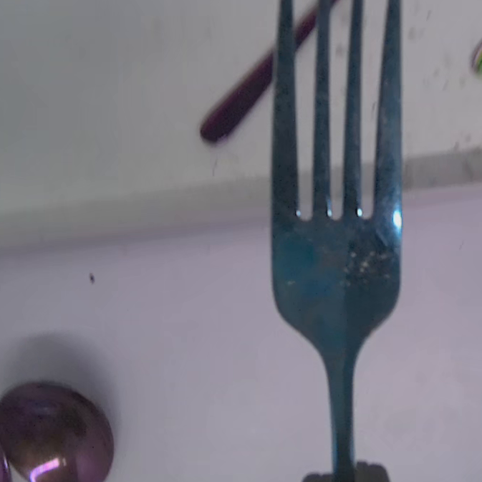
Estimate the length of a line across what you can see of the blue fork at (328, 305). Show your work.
True span ≈ 2.1 cm
Opposite edges: (276, 305), (394, 305)
Apparent span = 394 - 276 = 118 px
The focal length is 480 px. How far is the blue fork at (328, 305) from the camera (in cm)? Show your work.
Depth = focal length · true span / apparent span = 480 · 2.1 / 118 = 8.5 cm
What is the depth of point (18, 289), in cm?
19.1
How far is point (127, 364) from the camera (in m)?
0.196
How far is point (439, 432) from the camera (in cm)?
21.3
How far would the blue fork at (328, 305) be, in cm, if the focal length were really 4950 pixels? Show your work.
Depth = focal length · true span / apparent span = 4950 · 2.1 / 118 = 88.1 cm
